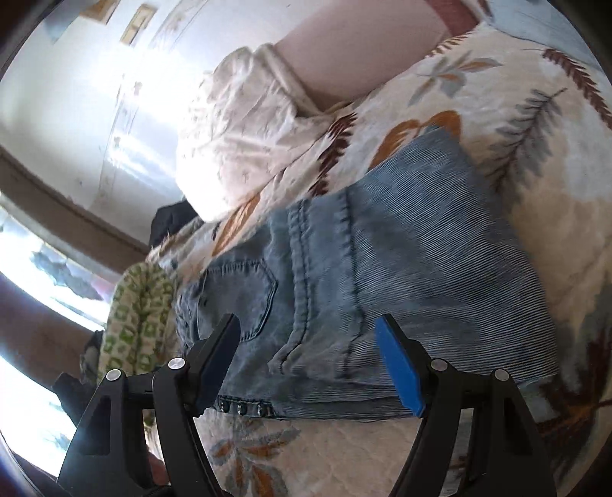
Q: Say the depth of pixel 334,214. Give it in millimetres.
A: Estimated at 214 millimetres.
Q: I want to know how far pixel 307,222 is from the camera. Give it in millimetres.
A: Approximately 240 millimetres.
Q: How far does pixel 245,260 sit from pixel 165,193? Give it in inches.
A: Looks like 38.2 inches.
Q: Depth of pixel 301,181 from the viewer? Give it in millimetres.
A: Close to 344 millimetres.
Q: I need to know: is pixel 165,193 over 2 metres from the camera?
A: no
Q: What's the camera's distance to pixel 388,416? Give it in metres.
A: 0.111 metres, roughly.
